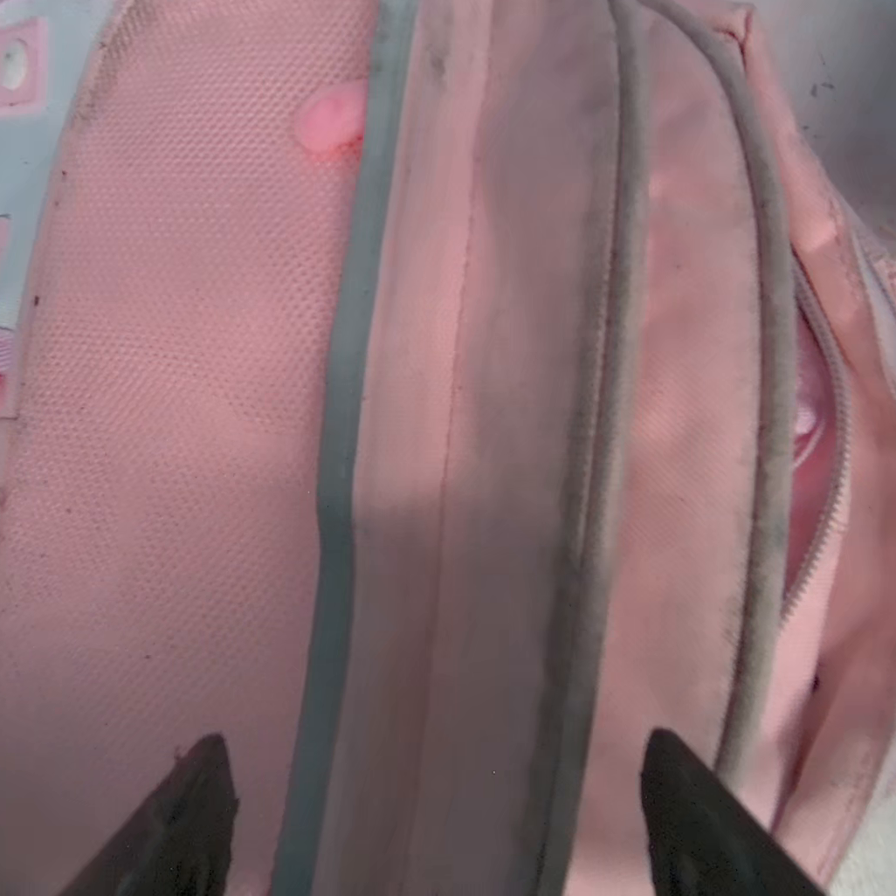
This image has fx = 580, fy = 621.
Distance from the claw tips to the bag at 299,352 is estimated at 0.08m.
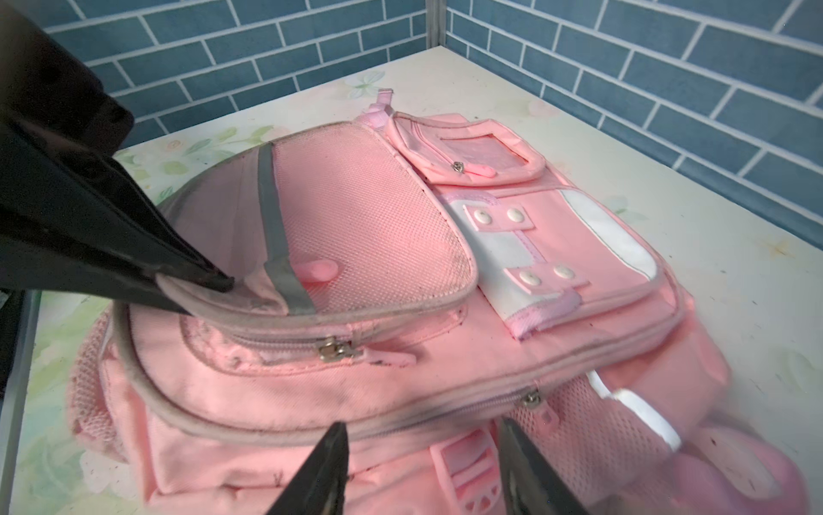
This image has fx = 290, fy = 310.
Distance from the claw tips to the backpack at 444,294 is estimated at 0.07m.
